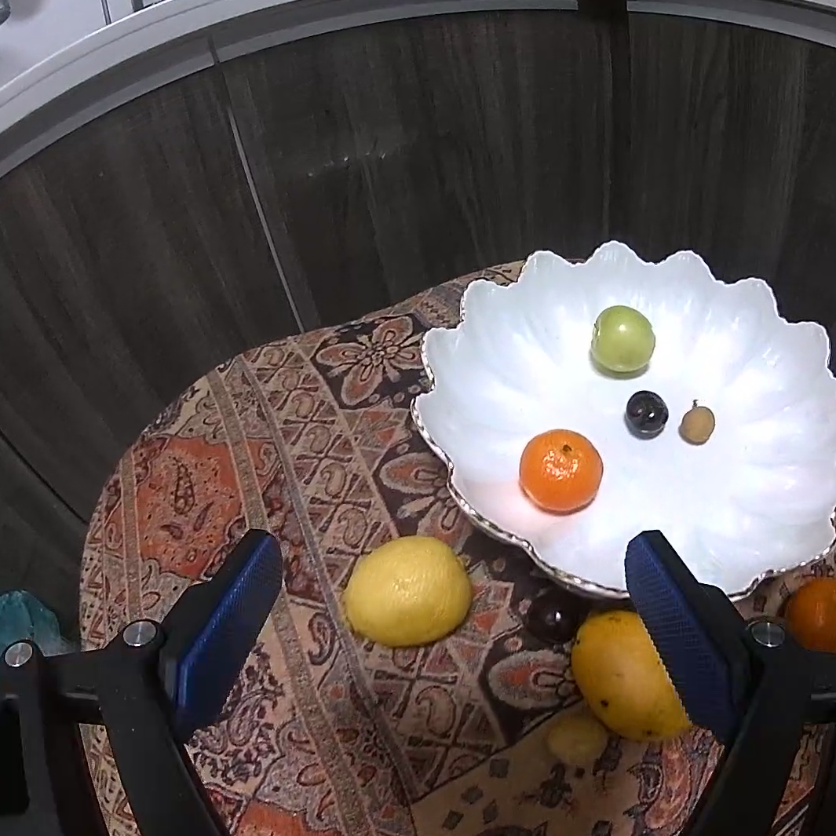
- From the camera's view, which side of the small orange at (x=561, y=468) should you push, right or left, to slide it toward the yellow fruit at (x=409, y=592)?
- Right.
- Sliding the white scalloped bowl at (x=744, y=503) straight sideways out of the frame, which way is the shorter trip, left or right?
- Right.
